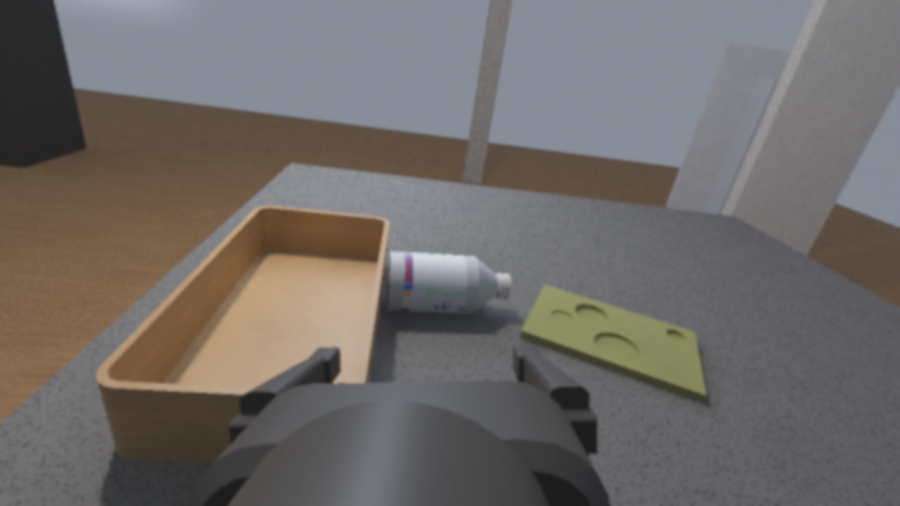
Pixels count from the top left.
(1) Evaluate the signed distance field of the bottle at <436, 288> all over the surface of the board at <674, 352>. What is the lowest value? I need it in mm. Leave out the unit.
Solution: 32
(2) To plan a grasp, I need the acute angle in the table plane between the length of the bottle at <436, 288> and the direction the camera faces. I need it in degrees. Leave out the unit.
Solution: 78
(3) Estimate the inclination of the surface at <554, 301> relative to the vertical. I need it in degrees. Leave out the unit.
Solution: 90
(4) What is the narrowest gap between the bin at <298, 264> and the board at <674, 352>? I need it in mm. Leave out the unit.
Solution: 159
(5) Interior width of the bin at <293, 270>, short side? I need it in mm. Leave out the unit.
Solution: 159
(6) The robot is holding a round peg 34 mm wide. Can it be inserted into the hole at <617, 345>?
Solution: Yes
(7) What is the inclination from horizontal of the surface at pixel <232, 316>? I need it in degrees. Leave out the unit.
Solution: 0
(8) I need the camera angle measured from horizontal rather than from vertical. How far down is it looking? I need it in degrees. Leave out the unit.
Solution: 25
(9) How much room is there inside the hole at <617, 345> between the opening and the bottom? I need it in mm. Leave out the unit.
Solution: 5
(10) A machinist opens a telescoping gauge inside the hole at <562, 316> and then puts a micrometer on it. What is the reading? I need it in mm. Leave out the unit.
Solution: 26
